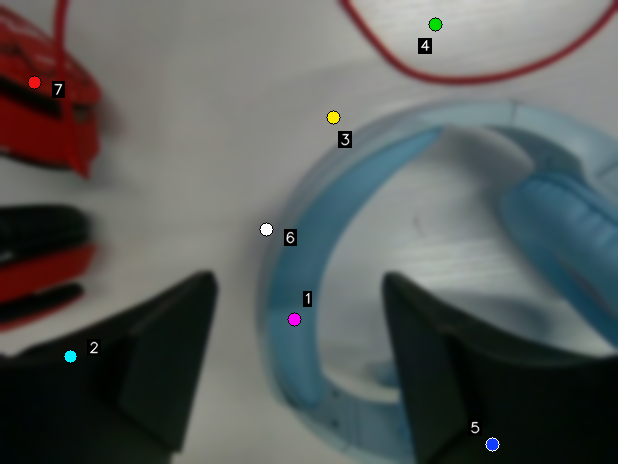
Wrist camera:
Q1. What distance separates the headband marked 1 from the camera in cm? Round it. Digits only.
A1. 17

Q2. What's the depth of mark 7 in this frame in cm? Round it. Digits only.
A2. 15

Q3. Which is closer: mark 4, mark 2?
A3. mark 2

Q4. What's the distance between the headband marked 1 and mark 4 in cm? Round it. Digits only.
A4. 16

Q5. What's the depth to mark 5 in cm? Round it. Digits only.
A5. 7

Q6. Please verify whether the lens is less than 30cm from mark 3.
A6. Yep

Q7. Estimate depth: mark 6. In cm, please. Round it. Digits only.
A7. 22

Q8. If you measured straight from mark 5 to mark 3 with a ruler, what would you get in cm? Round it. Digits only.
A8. 17

